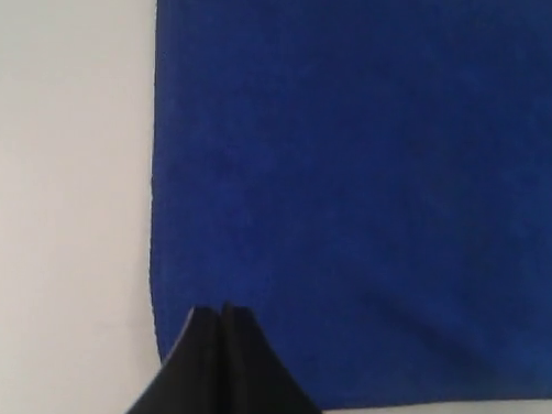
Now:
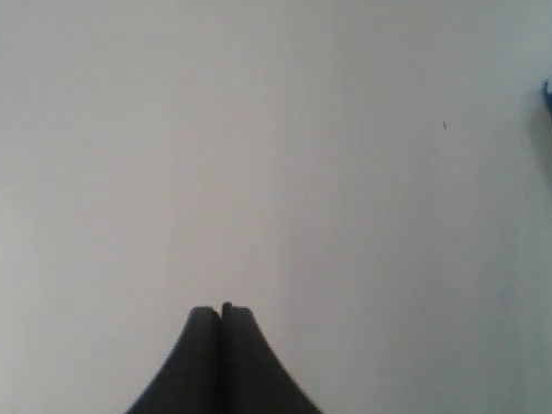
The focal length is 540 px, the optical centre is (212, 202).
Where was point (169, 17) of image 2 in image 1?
out of view
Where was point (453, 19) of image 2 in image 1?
out of view
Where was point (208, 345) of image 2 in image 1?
on the gripper
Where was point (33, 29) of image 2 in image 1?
out of view
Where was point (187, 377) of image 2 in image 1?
on the gripper
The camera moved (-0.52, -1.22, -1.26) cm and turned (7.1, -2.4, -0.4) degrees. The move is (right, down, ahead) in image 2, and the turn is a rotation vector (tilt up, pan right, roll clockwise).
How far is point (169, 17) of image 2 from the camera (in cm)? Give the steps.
In image 1: out of view, so can't triangulate
Depth: about 31.8 cm
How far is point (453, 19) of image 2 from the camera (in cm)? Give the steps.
In image 1: out of view, so can't triangulate
Depth: about 34.1 cm
